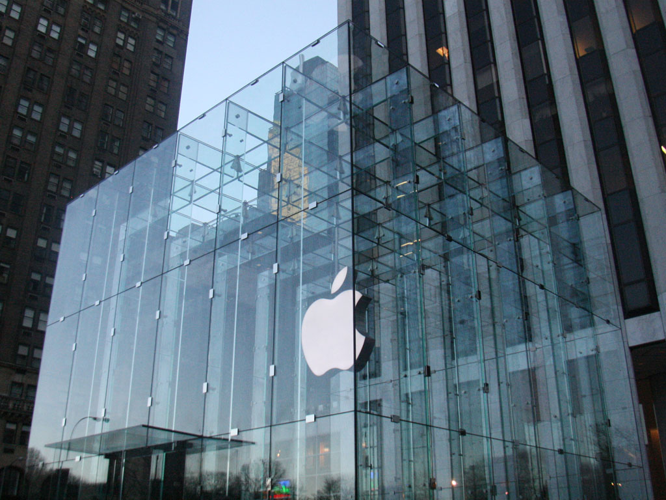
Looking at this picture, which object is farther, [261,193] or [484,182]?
[484,182]

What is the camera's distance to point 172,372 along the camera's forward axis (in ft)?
61.4

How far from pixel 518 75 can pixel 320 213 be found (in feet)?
81.0

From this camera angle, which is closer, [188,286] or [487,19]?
[188,286]

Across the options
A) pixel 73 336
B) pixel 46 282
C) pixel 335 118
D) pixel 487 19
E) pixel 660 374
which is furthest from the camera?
pixel 46 282

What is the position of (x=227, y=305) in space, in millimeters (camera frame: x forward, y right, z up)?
(17766, -2819, -1475)

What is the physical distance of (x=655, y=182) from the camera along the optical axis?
2852 centimetres

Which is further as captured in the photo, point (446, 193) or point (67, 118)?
point (67, 118)

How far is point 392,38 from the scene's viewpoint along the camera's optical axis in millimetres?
44594

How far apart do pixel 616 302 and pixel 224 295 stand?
16516 mm

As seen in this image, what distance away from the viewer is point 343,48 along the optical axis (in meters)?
16.9

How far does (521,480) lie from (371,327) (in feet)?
23.1

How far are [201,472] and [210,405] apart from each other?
1665 millimetres

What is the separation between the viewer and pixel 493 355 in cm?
1853

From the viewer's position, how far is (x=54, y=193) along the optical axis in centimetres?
6512

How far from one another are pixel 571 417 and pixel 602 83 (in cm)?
1864

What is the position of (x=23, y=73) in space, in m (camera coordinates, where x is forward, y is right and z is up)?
(66.62, -31.20, 17.77)

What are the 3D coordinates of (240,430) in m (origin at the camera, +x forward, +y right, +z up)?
(15.90, -2.23, -4.34)

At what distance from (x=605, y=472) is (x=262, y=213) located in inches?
545

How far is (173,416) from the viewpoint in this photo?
18.2 meters

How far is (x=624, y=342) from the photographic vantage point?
86.4ft

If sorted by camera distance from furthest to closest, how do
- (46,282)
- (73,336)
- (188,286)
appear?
(46,282) > (73,336) > (188,286)

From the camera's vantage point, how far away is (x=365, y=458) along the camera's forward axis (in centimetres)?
1297
